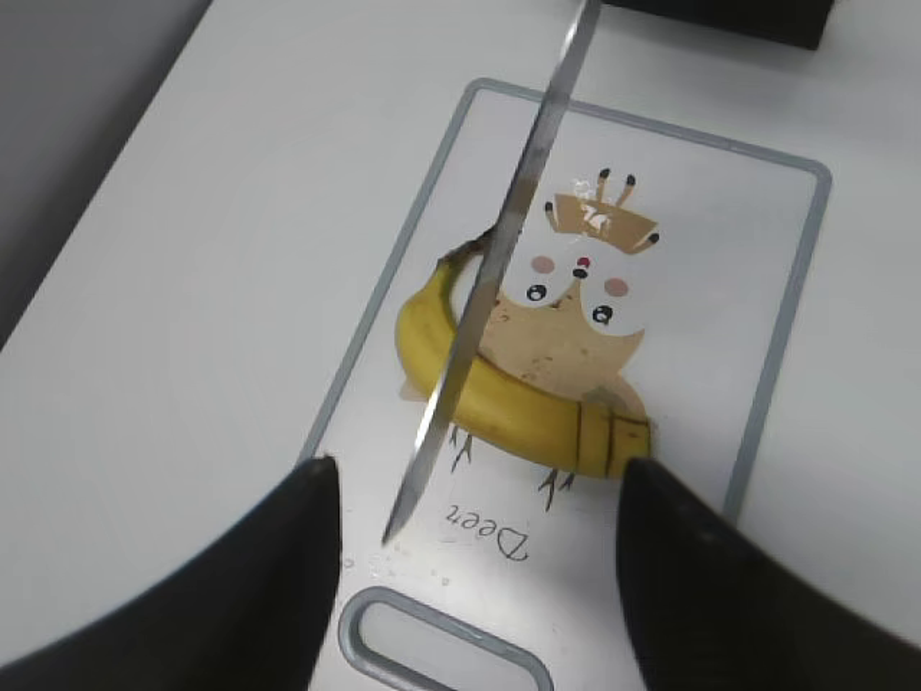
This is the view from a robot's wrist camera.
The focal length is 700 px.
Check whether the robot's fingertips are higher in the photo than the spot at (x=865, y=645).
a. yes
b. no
a.

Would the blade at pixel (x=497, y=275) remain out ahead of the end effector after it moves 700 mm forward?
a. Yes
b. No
b.

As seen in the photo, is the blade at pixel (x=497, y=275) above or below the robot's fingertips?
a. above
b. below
a.

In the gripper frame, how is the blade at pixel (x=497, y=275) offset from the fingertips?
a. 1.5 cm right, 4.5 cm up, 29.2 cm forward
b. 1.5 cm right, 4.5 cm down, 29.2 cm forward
b.

